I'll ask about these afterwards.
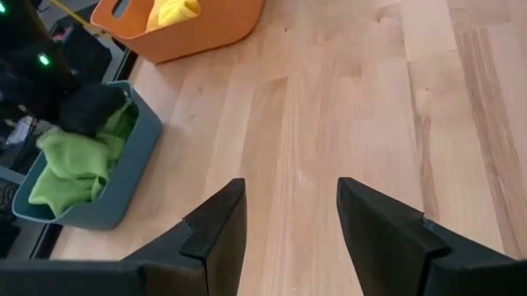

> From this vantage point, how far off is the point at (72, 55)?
About 2.516 m.
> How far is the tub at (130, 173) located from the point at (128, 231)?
Looks like 0.076 m.
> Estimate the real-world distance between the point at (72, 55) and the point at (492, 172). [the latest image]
2.936 m
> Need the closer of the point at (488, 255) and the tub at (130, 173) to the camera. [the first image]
The closer one is the point at (488, 255).
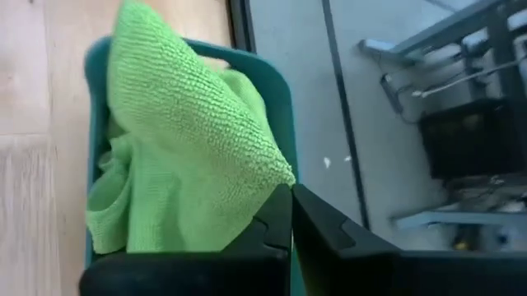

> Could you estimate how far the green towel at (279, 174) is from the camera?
It's 0.115 m away.
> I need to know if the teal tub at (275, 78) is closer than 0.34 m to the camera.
yes
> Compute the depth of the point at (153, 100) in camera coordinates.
The point at (153, 100) sits about 0.115 m away.
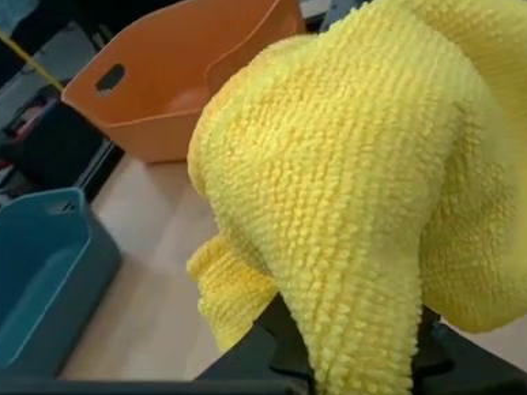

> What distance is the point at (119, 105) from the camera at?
It's about 0.581 m away.
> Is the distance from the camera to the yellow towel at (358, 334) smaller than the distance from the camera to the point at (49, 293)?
yes
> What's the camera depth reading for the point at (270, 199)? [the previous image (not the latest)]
I'd estimate 0.089 m.
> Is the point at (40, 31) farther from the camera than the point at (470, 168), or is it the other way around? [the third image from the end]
The more distant is the point at (40, 31).
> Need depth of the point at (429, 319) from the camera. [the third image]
It's roughly 0.073 m from the lens.
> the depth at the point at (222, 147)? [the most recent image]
Close to 0.082 m.
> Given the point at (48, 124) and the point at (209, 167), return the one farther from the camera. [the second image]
That would be the point at (48, 124).
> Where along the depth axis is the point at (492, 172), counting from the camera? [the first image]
0.249 m, roughly.
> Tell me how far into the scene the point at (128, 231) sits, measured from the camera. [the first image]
It's about 0.404 m away.
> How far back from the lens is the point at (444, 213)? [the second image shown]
1.717 m, roughly.
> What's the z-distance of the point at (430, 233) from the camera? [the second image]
It's roughly 1.929 m from the lens.
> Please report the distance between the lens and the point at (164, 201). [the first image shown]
I'd estimate 0.401 m.
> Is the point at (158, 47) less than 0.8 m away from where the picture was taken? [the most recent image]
yes
